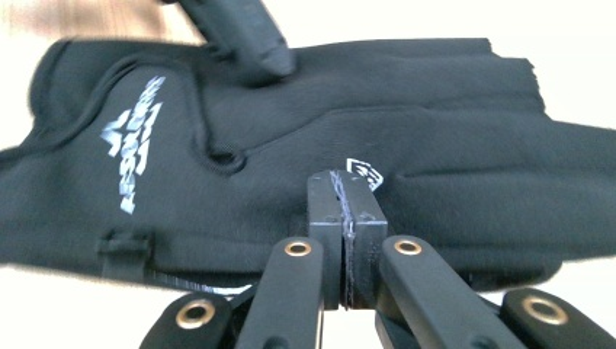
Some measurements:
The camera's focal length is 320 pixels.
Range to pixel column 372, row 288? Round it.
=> 3 inches
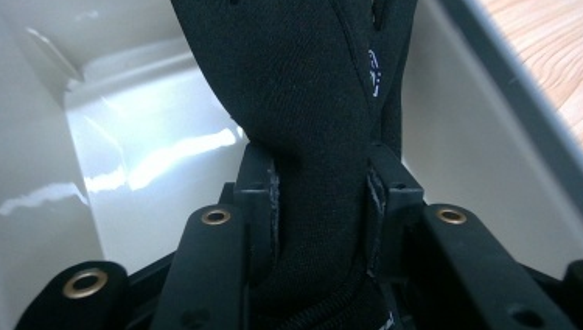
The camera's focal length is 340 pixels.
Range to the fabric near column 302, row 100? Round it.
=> 4 inches
